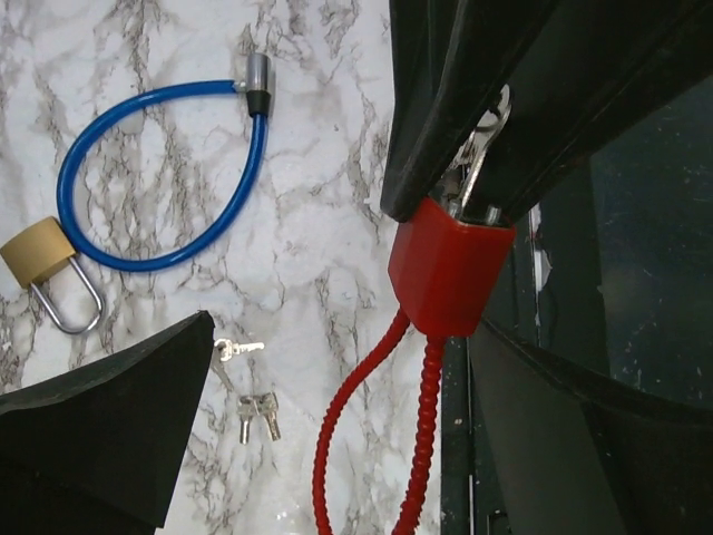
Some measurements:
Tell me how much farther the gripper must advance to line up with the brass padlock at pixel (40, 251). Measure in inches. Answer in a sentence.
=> Depth-wise, along the approach, the brass padlock at pixel (40, 251) lies in front of the fingers by 7.5 in.
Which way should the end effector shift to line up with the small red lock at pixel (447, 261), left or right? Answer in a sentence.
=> Compared with the jaws, the small red lock at pixel (447, 261) is off to the right.
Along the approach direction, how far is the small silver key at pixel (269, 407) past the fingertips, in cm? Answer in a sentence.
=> In the gripper's forward direction, the gap from the tips to the small silver key at pixel (269, 407) measures 7.4 cm.
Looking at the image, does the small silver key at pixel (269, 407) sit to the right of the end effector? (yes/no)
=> no
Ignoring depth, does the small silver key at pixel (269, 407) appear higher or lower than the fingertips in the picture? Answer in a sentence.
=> In the picture, the small silver key at pixel (269, 407) appears lower than the fingertips.
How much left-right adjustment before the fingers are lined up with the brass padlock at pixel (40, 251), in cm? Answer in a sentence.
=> With respect to the gripper tips, the lateral displacement of the brass padlock at pixel (40, 251) is 28.7 cm left.
